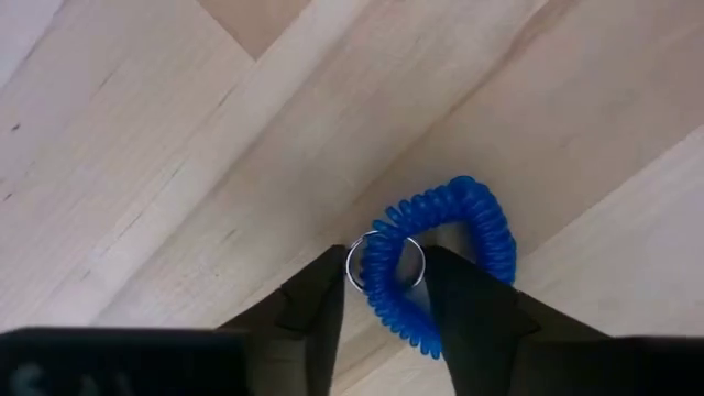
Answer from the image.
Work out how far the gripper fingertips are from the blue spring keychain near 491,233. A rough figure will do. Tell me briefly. Around 3cm to the blue spring keychain near 491,233.
